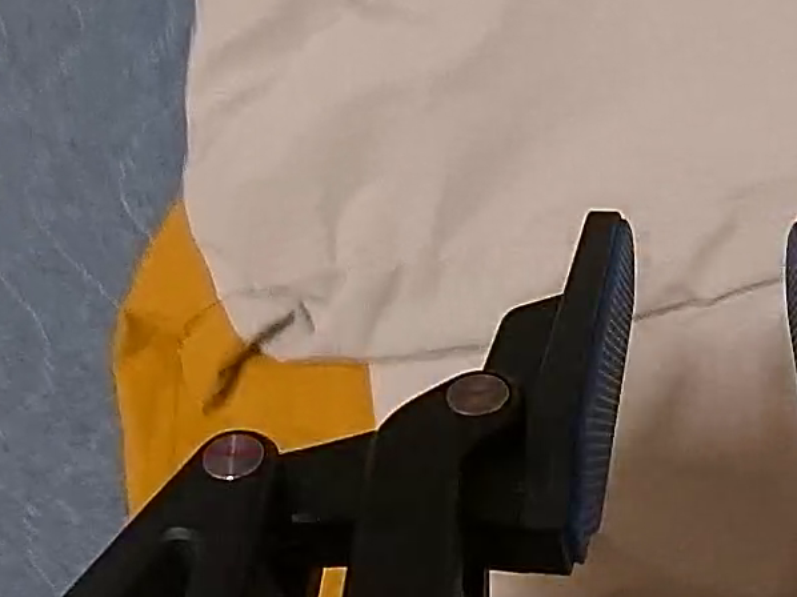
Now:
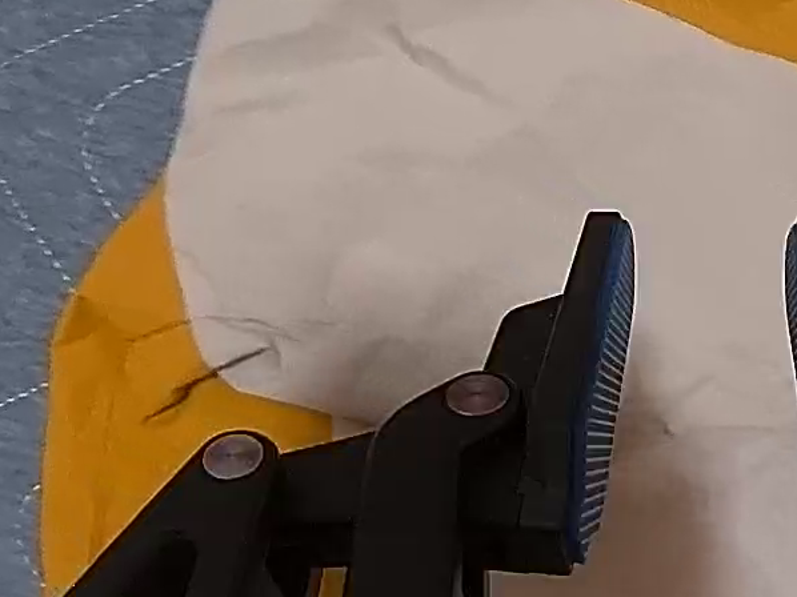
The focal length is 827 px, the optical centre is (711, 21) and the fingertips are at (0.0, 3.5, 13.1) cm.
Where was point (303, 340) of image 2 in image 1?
[323, 295]
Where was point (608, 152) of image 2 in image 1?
[575, 41]
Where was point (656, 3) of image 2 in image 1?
out of view
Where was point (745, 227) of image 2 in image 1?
[740, 65]
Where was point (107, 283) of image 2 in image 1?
[149, 294]
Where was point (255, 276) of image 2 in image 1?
[269, 246]
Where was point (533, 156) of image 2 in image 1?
[501, 65]
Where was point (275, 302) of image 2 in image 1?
[291, 265]
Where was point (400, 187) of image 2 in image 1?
[381, 129]
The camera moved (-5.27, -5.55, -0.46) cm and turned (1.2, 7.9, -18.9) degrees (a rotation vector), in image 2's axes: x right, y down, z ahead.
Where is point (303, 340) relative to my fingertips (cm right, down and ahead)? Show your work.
Same point in image 1: (323, 295)
Lens distortion: large, but it mostly cancels out here
Corrected for the turn = (323, 295) rotated by (-1.2, -7.9, 18.9) degrees = (92, 165)
Parallax in x = 92 - 303 = -211 px
Pixels from centre = 92 - 711 = -619 px
Depth = (focal length * move right - pixels from centre * move ahead) / parallax = (827 * (-5.27) - (-619) * (-0.46)) / (-211) = (-4358.29 - 284.74) / (-211) = -4643.03 / (-211) = 22.0 cm
Right of the camera ≈ -12.7 cm
Down from the camera ≈ 9.9 cm
From the fingertips = (right, down, depth) - fingertips = (-12.7, 9.9, 22.0) - (0.0, 3.5, 13.1) = (-12.7, 6.4, 8.9) cm
Between the fingers? no
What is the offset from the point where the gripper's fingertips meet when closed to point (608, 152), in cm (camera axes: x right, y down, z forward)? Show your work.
Same point in image 1: (575, 41)
Lens distortion: small
Corrected for the turn = (575, 41) rotated by (-1.2, -7.9, 18.9) degrees = (454, -7)
Parallax in y = -7 - 152 = -159 px
Pixels from centre = -7 - 21 = -28 px
Depth = (focal length * move down - pixels from centre * move ahead) / parallax = (827 * (-5.55) - (-28) * (-0.46)) / (-159) = (-4589.85 - 12.88) / (-159) = -4602.73 / (-159) = 28.9 cm
Right of the camera = (x - centre x) * depth / focal length = (608 - 711) * 28.9 / 827 = -3.6 cm
Down from the camera = (y - centre y) * depth / focal length = (152 - 21) * 28.9 / 827 = 4.6 cm
From the fingertips = (right, down, depth) - fingertips = (-3.6, 4.6, 28.9) - (0.0, 3.5, 13.1) = (-3.6, 1.1, 15.8) cm
Between the fingers? no
